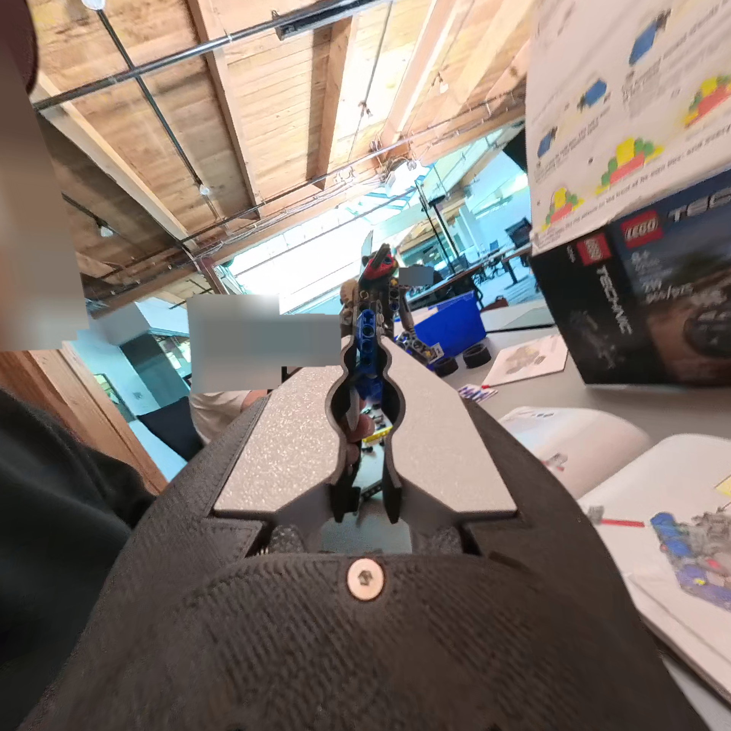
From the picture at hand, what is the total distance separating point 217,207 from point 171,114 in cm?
177.2

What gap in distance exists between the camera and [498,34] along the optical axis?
4016 millimetres

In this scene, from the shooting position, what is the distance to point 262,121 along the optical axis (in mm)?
3629

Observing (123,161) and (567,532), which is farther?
(123,161)

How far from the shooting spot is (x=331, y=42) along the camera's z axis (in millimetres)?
3068

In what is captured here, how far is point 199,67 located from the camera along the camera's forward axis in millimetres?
2717

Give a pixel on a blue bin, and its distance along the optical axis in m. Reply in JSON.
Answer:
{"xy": [450, 324], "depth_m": 0.641}

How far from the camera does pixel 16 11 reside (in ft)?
0.630

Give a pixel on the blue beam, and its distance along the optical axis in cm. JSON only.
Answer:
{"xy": [367, 340], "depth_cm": 14.1}

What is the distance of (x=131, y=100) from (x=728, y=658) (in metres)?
4.132

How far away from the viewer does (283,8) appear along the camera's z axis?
8.455 ft

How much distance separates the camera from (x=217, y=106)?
3.159m

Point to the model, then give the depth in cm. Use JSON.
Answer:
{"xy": [377, 265], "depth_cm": 15.9}

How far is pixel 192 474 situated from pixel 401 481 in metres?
0.048

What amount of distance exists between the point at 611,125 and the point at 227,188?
5.252m

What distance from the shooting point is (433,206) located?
494.0 cm

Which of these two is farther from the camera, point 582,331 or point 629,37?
point 629,37

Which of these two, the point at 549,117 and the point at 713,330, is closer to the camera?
the point at 713,330

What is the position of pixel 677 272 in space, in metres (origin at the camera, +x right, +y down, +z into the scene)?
(0.209, -0.063, 0.206)

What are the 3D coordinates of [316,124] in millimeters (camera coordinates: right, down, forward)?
(-668, -3260, 4152)
